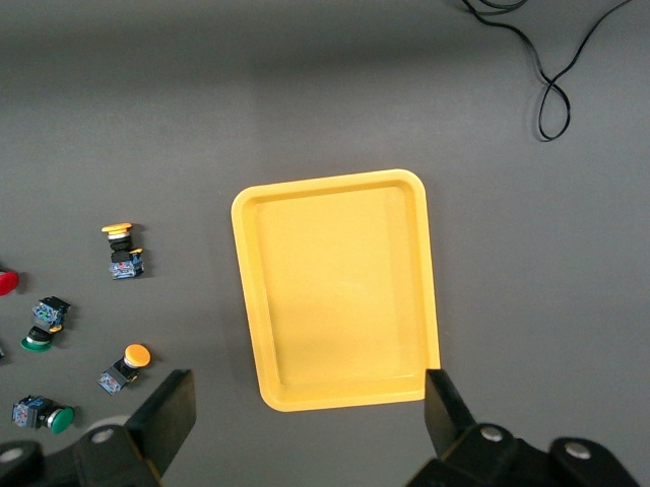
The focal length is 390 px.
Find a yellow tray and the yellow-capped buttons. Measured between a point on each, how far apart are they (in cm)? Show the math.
Yellow tray: at (244, 264), depth ≈ 55.4 cm
Yellow-capped buttons: at (122, 249), depth ≈ 56.7 cm
Gap in the image plane ≈ 18.2 cm
Depth gap = 56.7 - 55.4 = 1.3 cm
Total distance = √(gap in the image plane² + depth gap²) = √(18.2² + 1.3²) = 18.2 cm
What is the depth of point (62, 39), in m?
0.548
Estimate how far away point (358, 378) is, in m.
0.599
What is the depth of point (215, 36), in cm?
53.6
